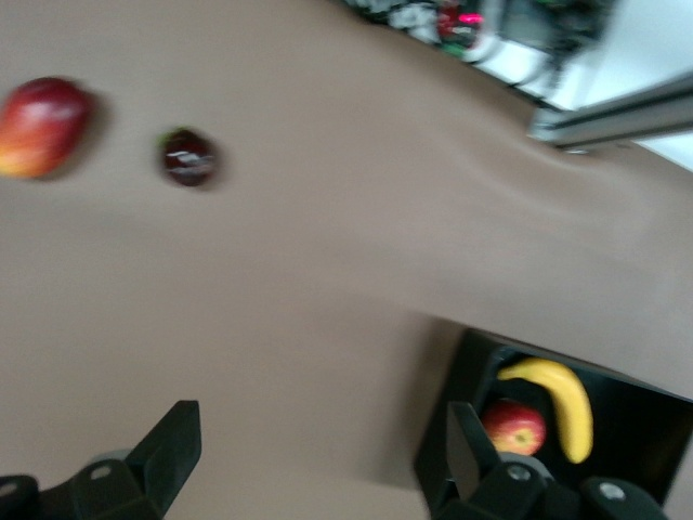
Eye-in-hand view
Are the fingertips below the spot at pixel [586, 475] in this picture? No.
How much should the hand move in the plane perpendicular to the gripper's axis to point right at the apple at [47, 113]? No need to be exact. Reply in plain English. Move the gripper 0.28 m left and 0.19 m up.
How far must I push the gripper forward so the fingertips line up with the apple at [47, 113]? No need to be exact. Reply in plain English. I'd say 0.26 m.
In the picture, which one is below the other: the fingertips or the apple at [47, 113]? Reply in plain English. In the picture, the fingertips are below the apple at [47, 113].
